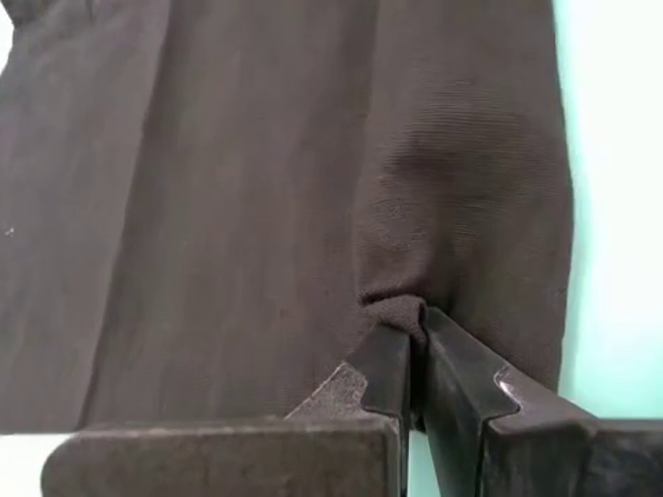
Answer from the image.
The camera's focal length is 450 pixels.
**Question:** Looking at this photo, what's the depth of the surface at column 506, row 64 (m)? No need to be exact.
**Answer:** ~0.13 metres

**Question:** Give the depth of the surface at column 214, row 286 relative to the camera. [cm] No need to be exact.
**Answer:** ~16 centimetres

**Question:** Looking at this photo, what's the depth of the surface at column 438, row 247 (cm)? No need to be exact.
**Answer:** ~11 centimetres

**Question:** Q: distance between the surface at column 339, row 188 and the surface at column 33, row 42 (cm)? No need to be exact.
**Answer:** ~21 centimetres

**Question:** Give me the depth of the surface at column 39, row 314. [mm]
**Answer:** ~197 millimetres

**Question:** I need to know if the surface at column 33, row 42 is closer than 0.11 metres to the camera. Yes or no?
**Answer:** No

